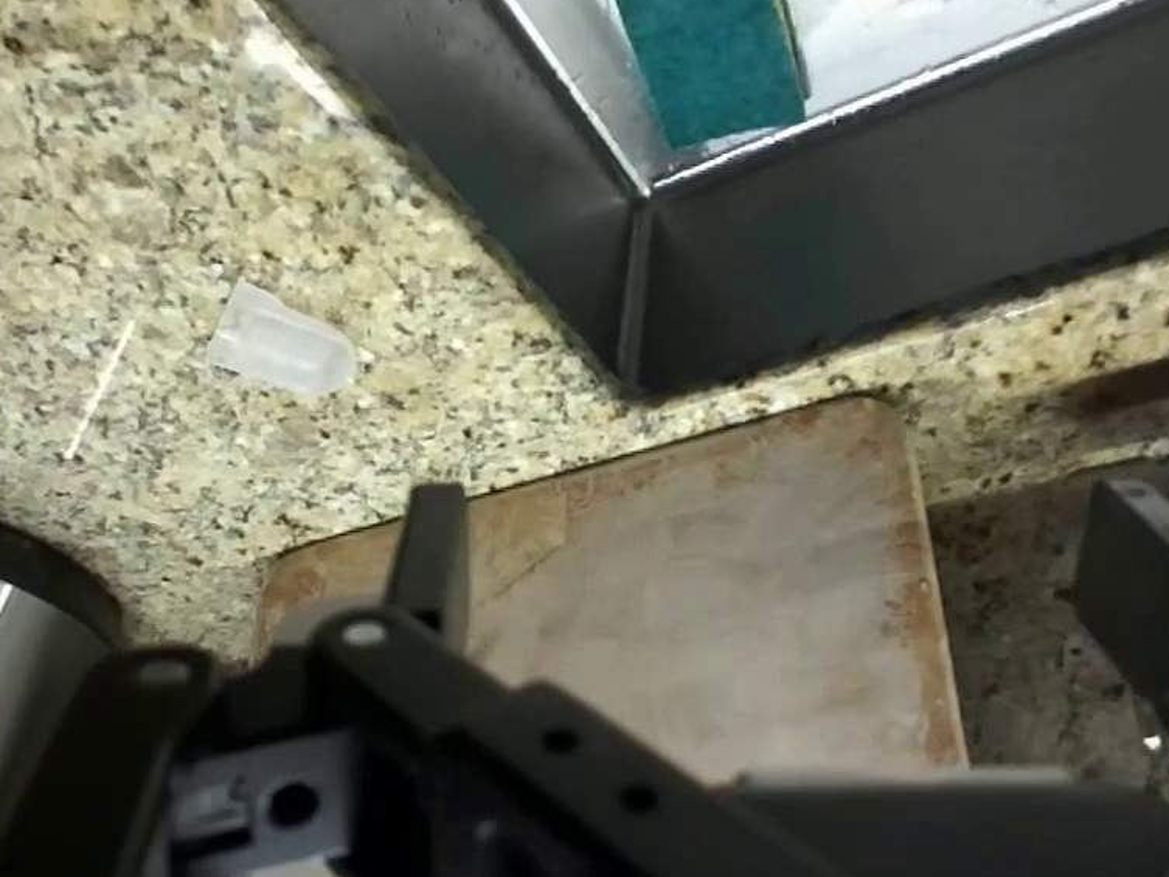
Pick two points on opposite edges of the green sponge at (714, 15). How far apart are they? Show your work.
True size ≈ 7.1 cm
Opposite edges: (628, 35), (784, 0)
Size in the image = √((784 - 628)² + (35 - 0)²) = 160 px
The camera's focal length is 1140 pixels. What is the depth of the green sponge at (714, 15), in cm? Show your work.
Depth = focal length · true size / size in the image = 1140 · 7.1 / 160 = 50.6 cm
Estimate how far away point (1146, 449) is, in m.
0.509
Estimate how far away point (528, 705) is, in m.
0.096
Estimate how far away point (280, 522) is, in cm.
64.1
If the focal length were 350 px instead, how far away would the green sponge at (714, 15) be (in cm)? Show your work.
Depth = focal length · true size / size in the image = 350 · 7.1 / 160 = 15.5 cm
